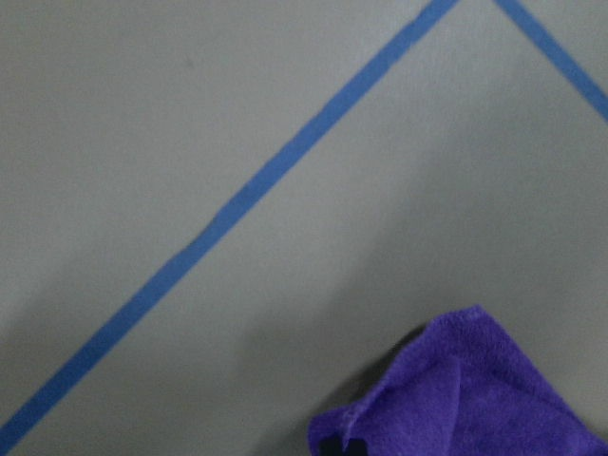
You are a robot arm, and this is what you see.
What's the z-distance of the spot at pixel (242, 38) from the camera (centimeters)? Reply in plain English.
21.8 cm from the camera.

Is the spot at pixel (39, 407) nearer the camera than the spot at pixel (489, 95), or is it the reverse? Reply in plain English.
The spot at pixel (39, 407).

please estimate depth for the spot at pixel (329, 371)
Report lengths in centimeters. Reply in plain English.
Looks like 21.3 cm.

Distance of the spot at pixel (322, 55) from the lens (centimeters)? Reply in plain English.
Depth: 22.1 cm.

